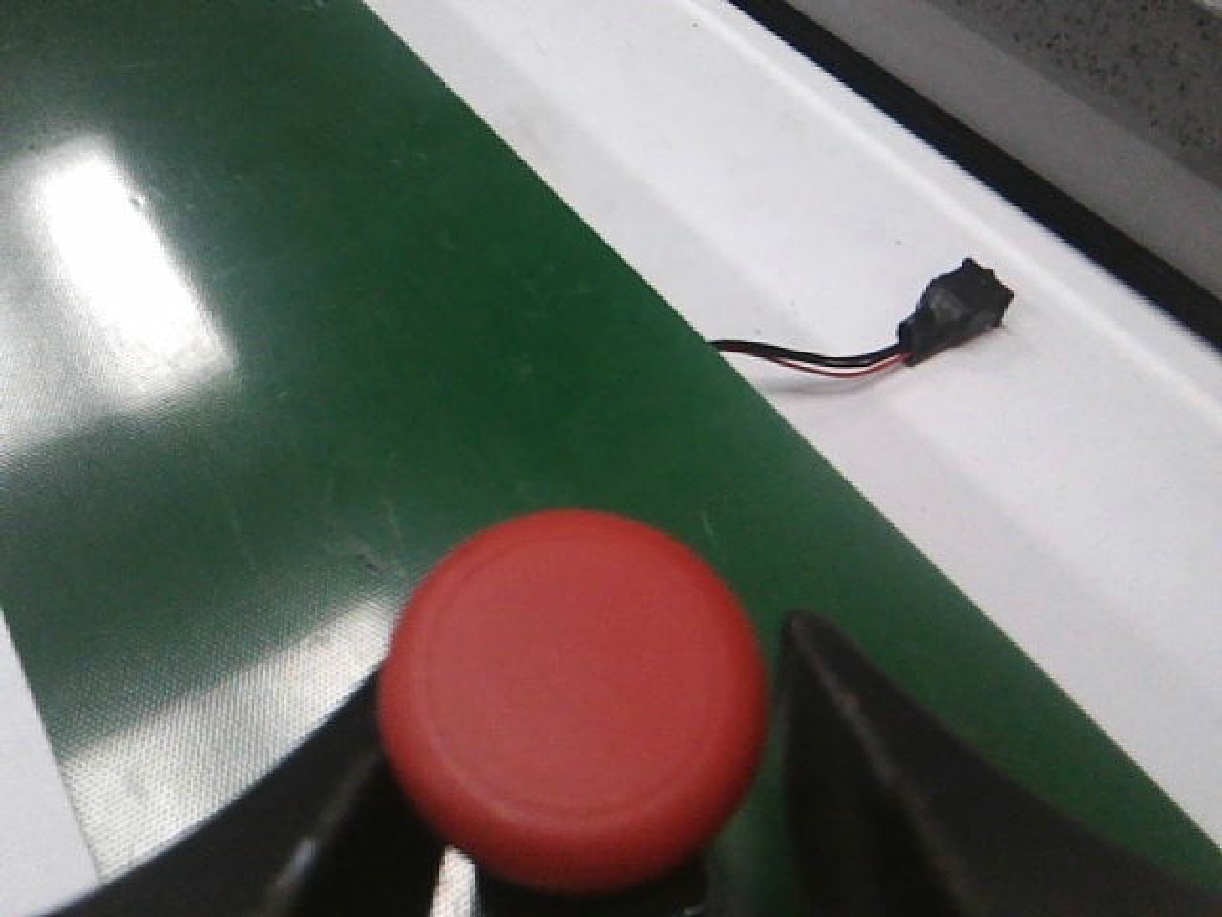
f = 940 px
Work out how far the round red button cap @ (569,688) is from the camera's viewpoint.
Looks like 3.2 in.
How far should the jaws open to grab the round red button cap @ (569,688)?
I'd put it at 1.3 in.
